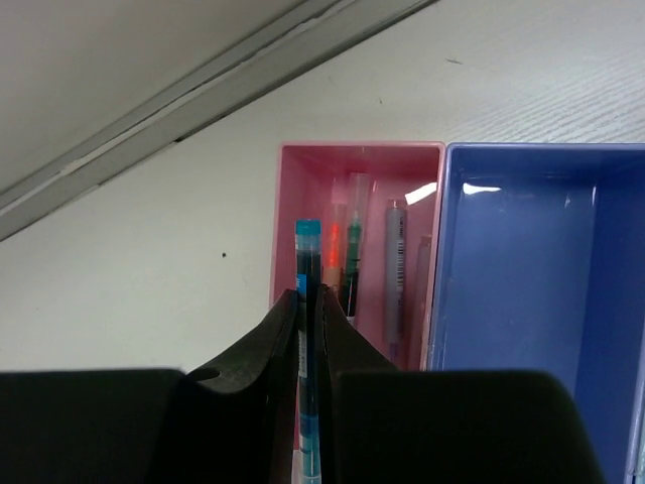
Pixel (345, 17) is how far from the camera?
245 millimeters
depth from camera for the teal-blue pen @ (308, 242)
143 millimeters
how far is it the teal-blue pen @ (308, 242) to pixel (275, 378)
77 millimeters
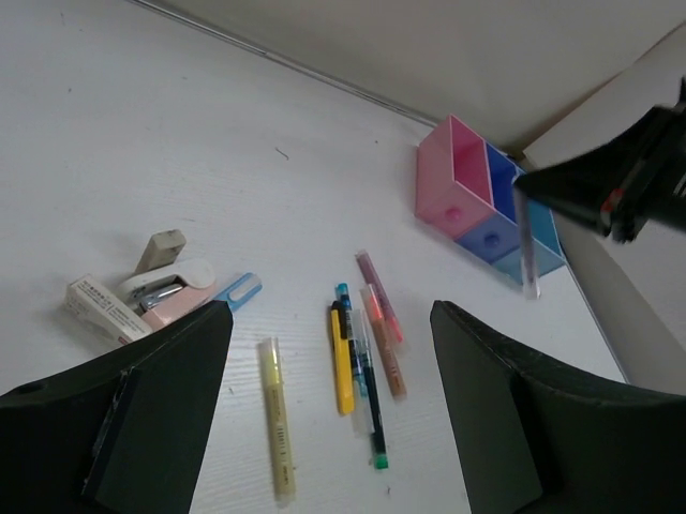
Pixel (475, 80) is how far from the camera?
721 millimeters
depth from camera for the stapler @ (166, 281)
297 millimeters
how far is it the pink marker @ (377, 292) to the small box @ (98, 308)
261 millimeters
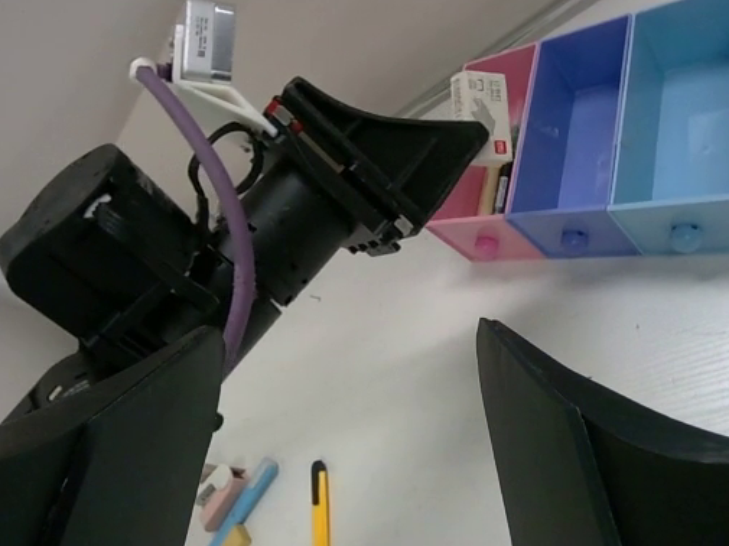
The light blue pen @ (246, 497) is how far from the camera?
567 millimeters
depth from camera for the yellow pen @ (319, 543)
493 millimeters
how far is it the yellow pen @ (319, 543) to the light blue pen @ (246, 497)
108 millimeters
